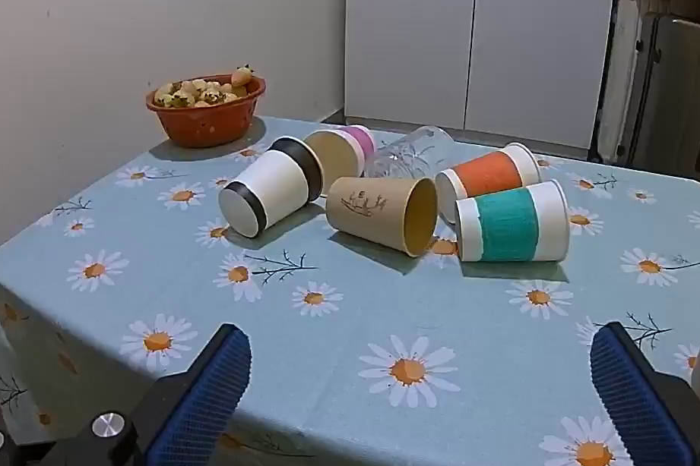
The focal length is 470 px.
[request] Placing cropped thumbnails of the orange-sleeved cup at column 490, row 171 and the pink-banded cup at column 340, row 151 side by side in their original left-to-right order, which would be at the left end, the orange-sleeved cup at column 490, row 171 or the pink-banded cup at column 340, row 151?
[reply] The pink-banded cup.
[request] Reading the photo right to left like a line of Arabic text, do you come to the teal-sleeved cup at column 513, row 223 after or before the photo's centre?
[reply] Before.
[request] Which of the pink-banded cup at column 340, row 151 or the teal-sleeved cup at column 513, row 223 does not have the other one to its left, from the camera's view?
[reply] The pink-banded cup.
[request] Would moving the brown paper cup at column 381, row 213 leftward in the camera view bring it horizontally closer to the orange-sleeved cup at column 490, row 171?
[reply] No.
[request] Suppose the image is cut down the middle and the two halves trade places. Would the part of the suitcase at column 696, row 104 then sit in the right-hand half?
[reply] No.
